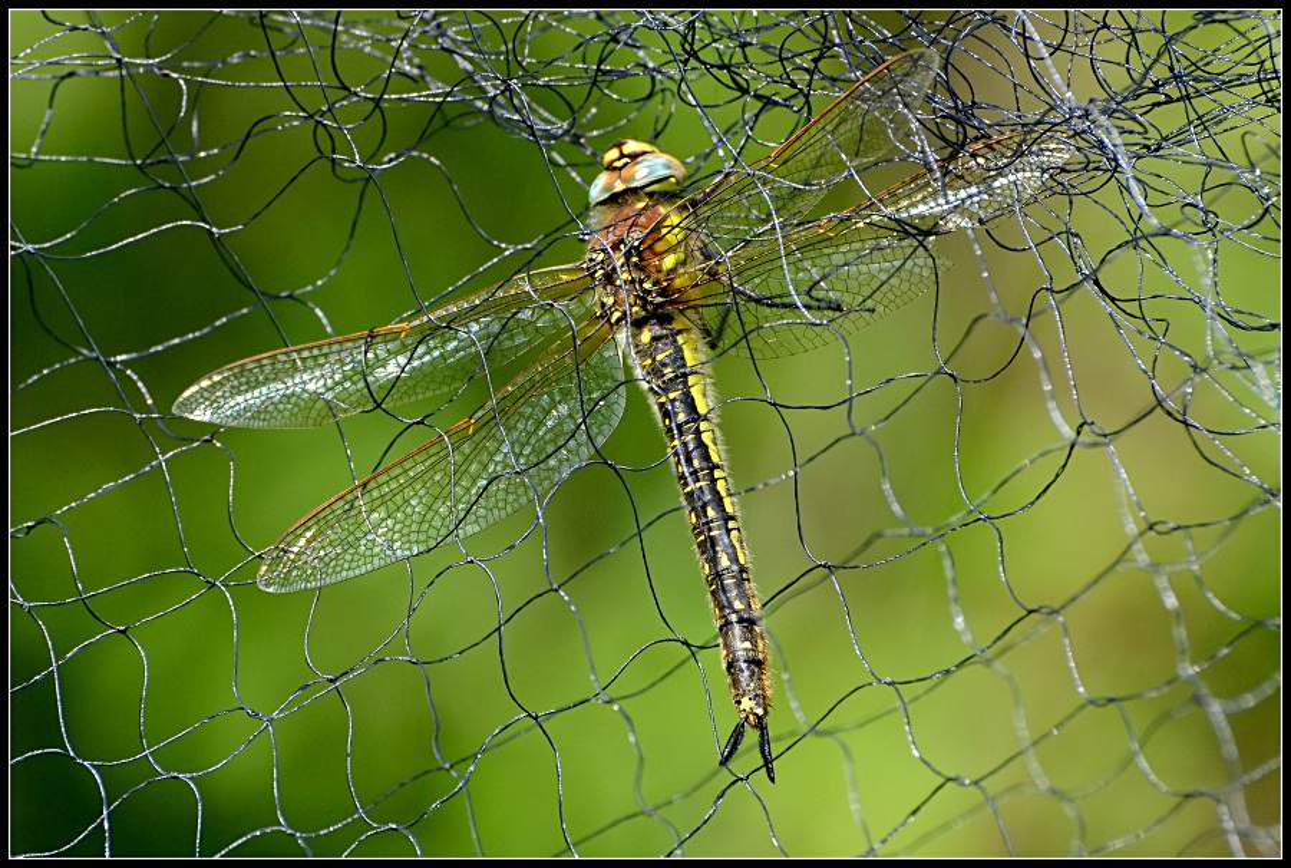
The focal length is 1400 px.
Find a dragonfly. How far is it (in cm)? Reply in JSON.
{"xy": [649, 329], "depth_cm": 12.3}
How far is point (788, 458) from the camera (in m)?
0.15
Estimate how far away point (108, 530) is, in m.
0.15
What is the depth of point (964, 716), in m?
0.14
